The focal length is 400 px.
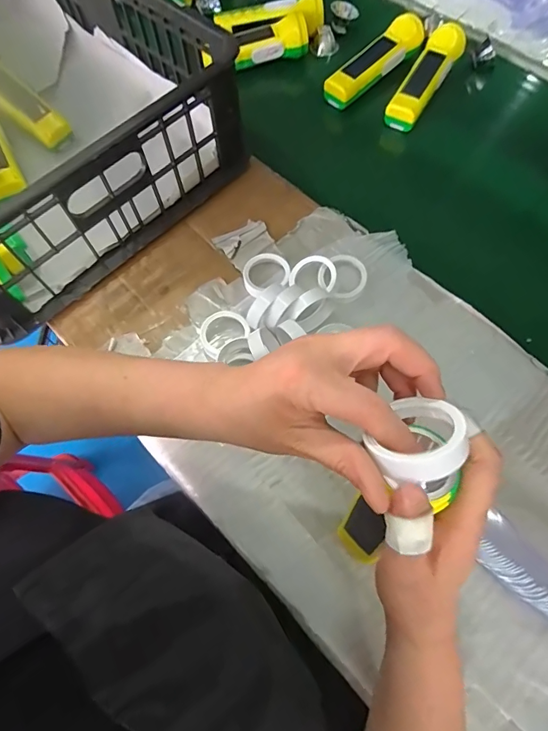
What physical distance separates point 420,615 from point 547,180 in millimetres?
657

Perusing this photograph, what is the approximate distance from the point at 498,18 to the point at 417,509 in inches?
32.42

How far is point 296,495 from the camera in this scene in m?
0.37

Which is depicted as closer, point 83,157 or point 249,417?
point 249,417

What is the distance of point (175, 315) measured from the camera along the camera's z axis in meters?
0.45

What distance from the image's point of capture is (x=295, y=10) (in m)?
0.61

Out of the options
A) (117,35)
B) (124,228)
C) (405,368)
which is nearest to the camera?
(405,368)

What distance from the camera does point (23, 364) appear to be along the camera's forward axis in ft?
0.94

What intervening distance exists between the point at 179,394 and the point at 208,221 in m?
0.31

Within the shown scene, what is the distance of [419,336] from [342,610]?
27.7cm

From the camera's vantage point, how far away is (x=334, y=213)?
503 mm

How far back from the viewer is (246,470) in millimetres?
379

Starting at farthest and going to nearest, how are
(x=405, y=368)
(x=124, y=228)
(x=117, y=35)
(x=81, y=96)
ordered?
(x=81, y=96) → (x=117, y=35) → (x=124, y=228) → (x=405, y=368)

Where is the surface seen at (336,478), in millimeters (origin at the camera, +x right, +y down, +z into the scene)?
(59, 107, 378)

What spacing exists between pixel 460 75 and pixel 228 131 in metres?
0.40

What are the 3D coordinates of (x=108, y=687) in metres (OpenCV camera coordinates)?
(-0.071, 0.138, 0.168)

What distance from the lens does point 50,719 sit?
0.15 meters

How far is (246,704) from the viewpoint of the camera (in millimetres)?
192

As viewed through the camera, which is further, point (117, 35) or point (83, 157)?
point (117, 35)

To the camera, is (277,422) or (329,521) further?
(329,521)

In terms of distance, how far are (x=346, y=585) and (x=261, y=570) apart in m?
0.07

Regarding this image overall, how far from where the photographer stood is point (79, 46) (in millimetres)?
631

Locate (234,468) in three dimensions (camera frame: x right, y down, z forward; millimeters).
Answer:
(-38, 99, 380)
